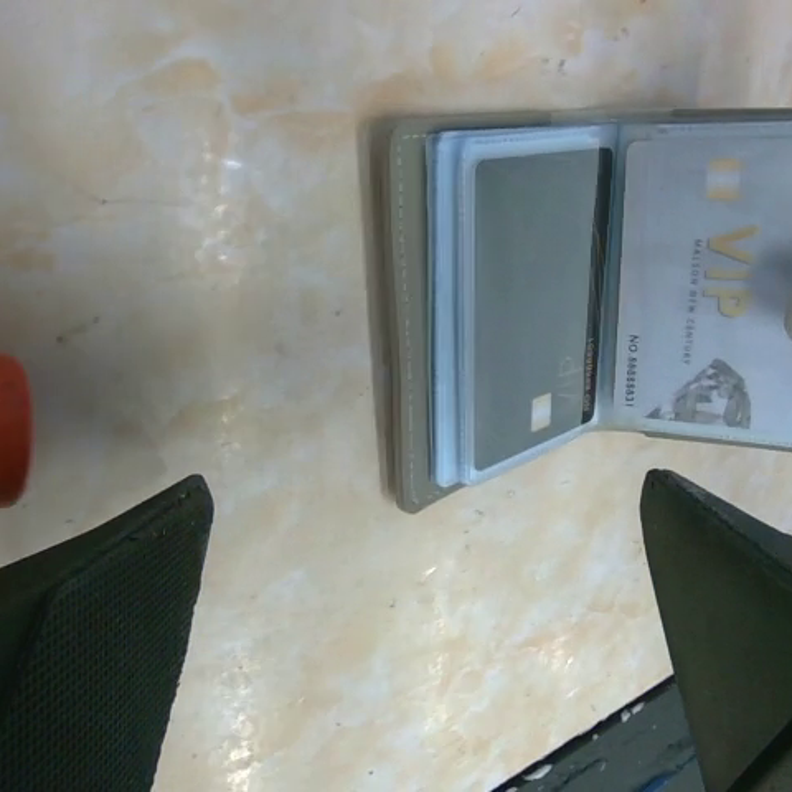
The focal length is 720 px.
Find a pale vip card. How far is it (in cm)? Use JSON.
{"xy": [736, 185], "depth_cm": 19.2}
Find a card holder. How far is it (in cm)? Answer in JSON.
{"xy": [636, 264], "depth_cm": 21.1}
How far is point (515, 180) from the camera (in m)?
0.18
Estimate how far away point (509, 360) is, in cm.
20.1
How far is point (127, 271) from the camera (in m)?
0.14
